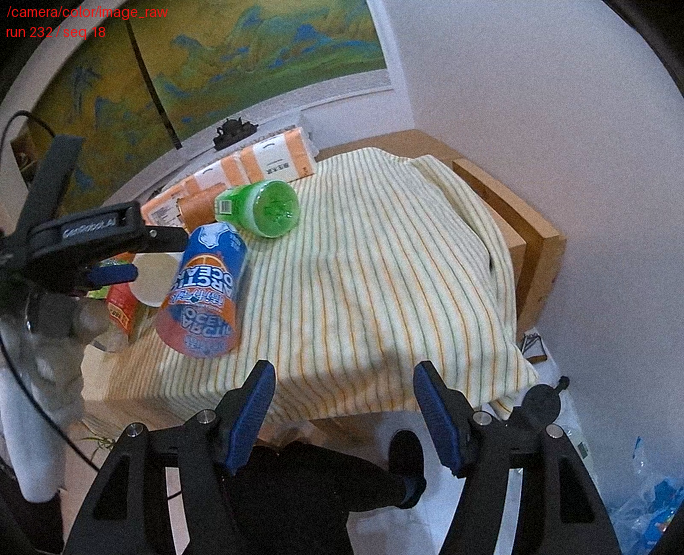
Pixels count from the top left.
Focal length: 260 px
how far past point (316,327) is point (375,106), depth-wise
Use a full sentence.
Relative to point (316,327), point (375,106) is further back by 119.3cm.
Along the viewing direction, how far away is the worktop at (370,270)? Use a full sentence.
The distance between the lens and the worktop at (370,270) is 20.9cm.
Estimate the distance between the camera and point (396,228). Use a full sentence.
The z-distance from the camera to point (396,228) is 23.8cm.
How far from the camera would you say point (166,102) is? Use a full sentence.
Point (166,102) has a depth from the camera of 109.5cm.
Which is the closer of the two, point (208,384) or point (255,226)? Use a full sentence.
Between point (255,226) and point (208,384), the nearer to the camera turns out to be point (208,384).
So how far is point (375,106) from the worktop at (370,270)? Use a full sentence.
The segment joining point (375,106) and the worktop at (370,270) has a length of 170.1cm.
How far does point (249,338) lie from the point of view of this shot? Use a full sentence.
By my estimate, point (249,338) is 20.1cm from the camera.
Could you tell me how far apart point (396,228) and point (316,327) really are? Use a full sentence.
The distance of point (396,228) from point (316,327) is about 12.0cm.
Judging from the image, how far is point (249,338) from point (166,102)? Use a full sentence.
As the crow flies, point (249,338) to point (166,102) is 194.0cm.
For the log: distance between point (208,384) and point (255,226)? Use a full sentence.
Taking depth into account, point (208,384) and point (255,226) are 16.4cm apart.
